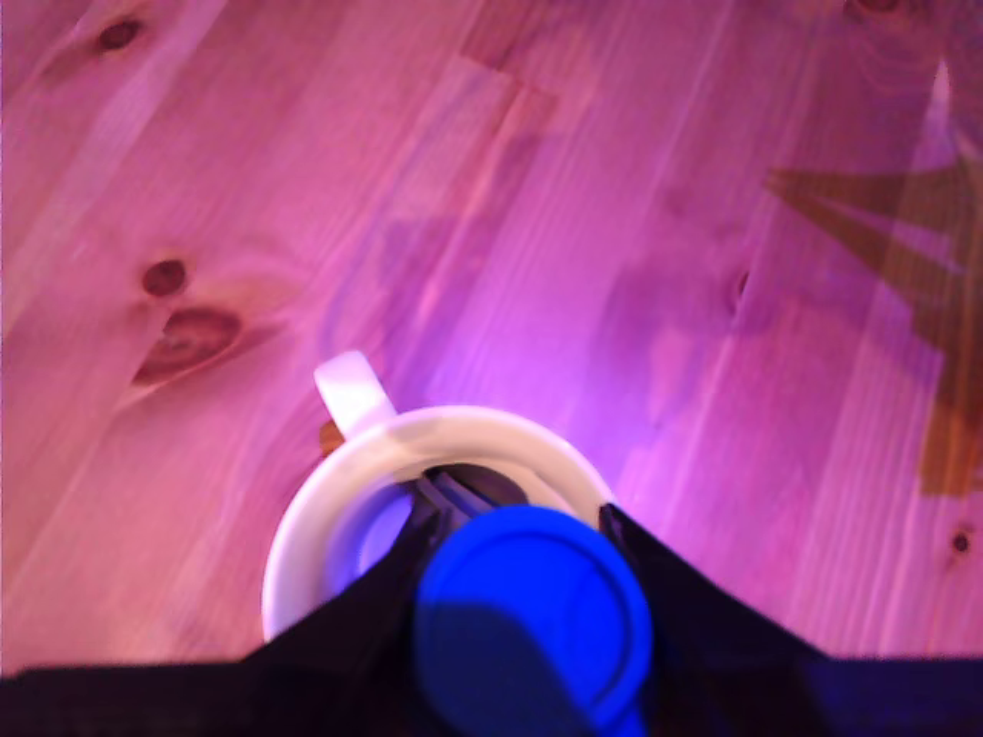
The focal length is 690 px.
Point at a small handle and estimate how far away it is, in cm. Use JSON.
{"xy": [349, 387], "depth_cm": 17.3}
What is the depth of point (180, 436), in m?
0.23
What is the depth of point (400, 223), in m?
0.26
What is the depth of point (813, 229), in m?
0.27
